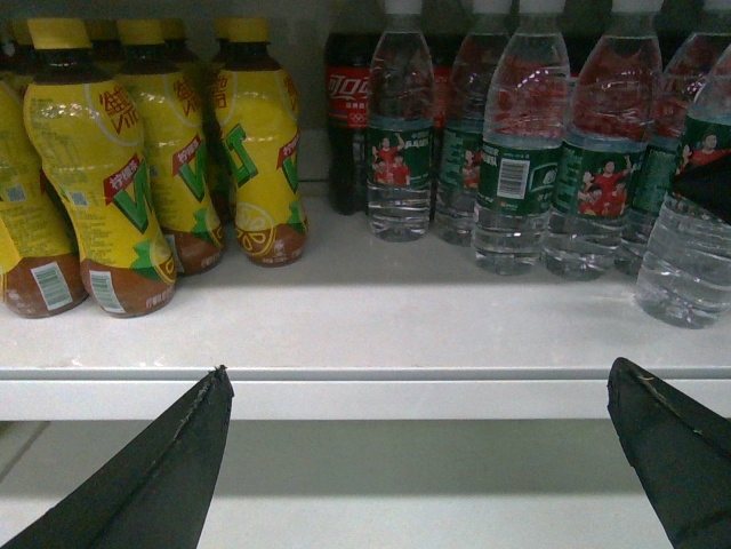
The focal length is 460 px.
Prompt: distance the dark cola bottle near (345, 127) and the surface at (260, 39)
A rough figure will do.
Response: Roughly 14 cm.

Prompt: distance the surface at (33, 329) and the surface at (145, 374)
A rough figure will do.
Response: Roughly 11 cm.

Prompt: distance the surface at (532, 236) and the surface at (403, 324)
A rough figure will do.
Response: Roughly 14 cm.

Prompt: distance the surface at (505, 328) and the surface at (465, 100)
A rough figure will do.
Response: Roughly 20 cm.

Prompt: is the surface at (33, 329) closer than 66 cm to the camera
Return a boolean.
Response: True

